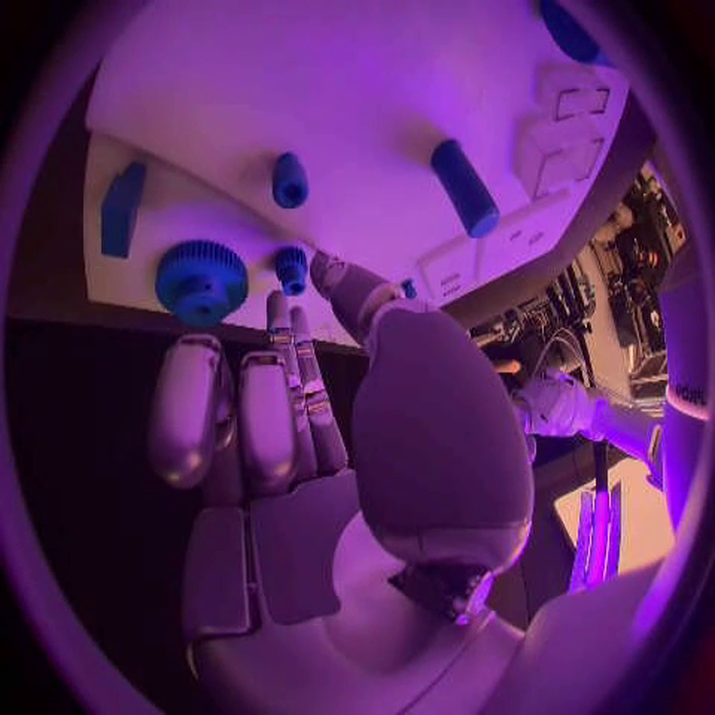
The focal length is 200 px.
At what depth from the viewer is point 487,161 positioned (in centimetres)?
7.8

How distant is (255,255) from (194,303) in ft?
0.148

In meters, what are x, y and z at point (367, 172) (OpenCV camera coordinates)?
(0.007, -0.068, 0.076)

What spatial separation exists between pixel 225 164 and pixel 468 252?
7.94 inches

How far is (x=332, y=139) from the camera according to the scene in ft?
0.193

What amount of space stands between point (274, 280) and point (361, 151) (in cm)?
10.1

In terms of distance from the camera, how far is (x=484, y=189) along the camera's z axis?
0.197ft

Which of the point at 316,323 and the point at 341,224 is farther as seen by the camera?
the point at 316,323

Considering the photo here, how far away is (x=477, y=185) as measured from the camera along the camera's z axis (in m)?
0.061

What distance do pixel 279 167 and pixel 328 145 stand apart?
0.81 inches

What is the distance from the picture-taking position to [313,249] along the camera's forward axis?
12.3 centimetres

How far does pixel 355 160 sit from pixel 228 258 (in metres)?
0.082

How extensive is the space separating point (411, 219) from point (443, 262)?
0.074 meters

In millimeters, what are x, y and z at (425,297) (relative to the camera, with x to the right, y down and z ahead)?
(97, -65, 252)

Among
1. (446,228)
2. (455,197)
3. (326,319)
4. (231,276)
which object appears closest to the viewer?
(455,197)

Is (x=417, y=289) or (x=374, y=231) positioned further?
(x=417, y=289)

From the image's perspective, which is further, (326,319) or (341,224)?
(326,319)

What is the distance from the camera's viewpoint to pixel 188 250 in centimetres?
8.2

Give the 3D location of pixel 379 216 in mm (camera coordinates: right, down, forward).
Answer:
(16, -67, 107)

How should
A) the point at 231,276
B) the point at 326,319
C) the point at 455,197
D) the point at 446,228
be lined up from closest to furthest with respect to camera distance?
the point at 455,197 → the point at 231,276 → the point at 446,228 → the point at 326,319

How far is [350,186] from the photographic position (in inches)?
3.22

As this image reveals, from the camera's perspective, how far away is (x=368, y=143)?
6.4 cm

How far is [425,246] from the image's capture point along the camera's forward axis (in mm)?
156
